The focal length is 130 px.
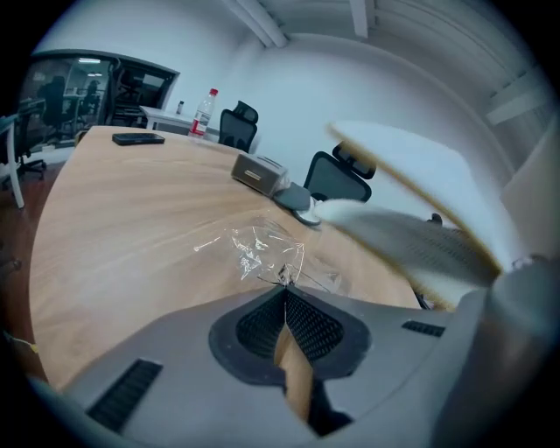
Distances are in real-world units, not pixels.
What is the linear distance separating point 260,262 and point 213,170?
0.29 m

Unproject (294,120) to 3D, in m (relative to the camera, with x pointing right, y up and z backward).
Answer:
(0.141, 1.210, -1.329)

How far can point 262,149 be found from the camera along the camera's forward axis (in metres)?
1.60

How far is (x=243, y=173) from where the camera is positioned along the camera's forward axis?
0.32 metres

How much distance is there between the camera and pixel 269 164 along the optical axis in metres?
0.37

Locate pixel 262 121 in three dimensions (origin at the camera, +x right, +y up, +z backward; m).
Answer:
(-0.258, 1.348, -1.492)

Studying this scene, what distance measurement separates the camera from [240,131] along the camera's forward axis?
126.3 centimetres

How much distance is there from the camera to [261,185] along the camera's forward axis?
329 millimetres

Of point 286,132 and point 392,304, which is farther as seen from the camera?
point 286,132

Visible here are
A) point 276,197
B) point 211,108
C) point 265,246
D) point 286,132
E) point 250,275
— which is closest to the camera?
point 250,275

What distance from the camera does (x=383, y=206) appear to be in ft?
3.80

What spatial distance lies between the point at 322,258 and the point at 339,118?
61.06 inches

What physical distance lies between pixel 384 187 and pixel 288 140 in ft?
3.89

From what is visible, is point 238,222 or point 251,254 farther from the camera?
point 238,222

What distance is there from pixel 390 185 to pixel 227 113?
5.804 feet

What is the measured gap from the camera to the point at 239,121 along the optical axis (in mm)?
1182

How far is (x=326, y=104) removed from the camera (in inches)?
44.24

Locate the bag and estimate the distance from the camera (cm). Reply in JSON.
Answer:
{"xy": [262, 252], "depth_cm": 16.9}

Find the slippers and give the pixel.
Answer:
[420,184]
